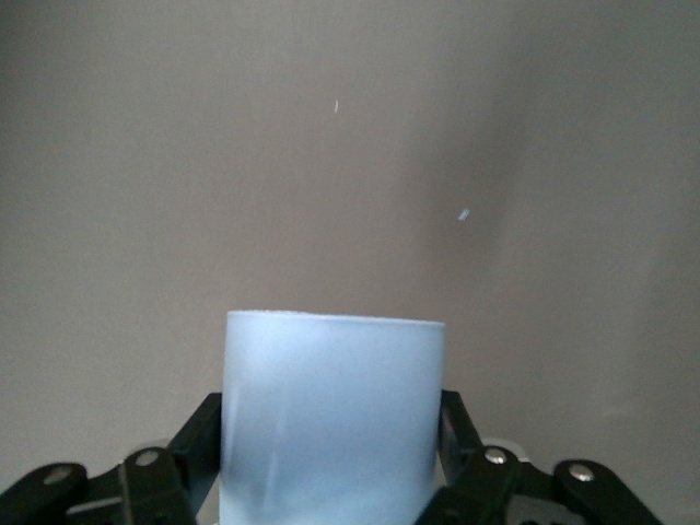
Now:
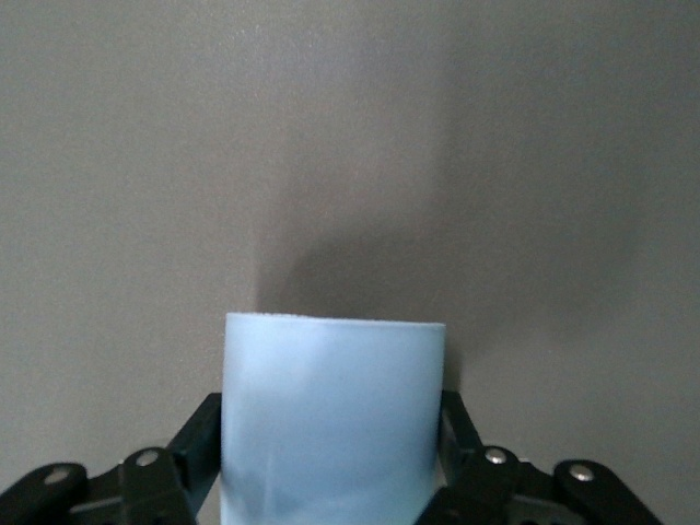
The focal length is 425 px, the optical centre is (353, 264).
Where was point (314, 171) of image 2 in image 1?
[343, 303]
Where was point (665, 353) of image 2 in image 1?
[479, 398]
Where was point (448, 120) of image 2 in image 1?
[403, 291]
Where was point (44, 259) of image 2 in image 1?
[213, 323]
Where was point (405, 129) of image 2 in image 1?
[384, 292]
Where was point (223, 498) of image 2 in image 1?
moved
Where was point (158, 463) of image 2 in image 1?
on the gripper
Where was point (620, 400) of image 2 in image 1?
hidden
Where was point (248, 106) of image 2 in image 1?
[319, 271]
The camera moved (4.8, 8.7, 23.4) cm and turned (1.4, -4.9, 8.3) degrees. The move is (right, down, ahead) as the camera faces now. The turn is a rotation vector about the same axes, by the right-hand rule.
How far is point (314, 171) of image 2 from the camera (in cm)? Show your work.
Same point in image 1: (343, 303)
Lens distortion: small
Without the rotation = (343, 303) rotated by (-1.4, 4.9, -8.3) degrees = (386, 312)
Disparity in y = 312 - 171 = 141 px
Pixels from centre = 312 - 264 = 48 px
Depth = (focal length × move down - pixels from centre × move ahead) / disparity = (425 × 8.7 - 48 × 23.4) / 141 = (3697.5 - 1123.2) / 141 = 2574.3 / 141 = 18.3 cm
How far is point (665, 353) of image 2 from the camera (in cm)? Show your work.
Same point in image 1: (479, 398)
Lens distortion: small
Without the rotation = (479, 398) rotated by (-1.4, 4.9, -8.3) degrees = (540, 391)
Disparity in x = 540 - 665 = -125 px
Pixels from centre = 540 - 353 = 187 px
Depth = (focal length × move right - pixels from centre × move ahead) / disparity = (425 × 4.8 - 187 × 23.4) / (-125) = (2040 - 4375.8) / (-125) = -2335.8 / (-125) = 18.7 cm
